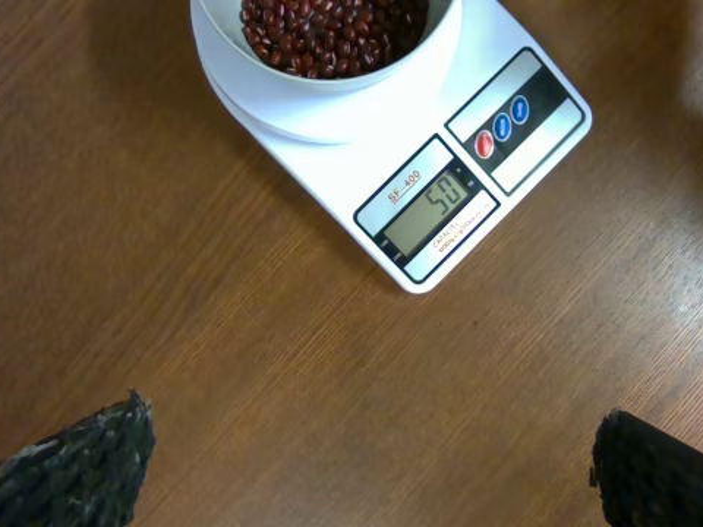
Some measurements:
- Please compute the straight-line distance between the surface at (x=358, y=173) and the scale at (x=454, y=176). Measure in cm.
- Around 5.5 centimetres
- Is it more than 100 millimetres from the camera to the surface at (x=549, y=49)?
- Yes
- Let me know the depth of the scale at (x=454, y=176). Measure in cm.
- Around 27.0 centimetres
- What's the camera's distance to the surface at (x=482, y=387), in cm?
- Around 28.6 centimetres
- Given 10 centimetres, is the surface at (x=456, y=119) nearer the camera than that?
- No
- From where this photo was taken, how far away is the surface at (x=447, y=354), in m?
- Around 0.287 metres
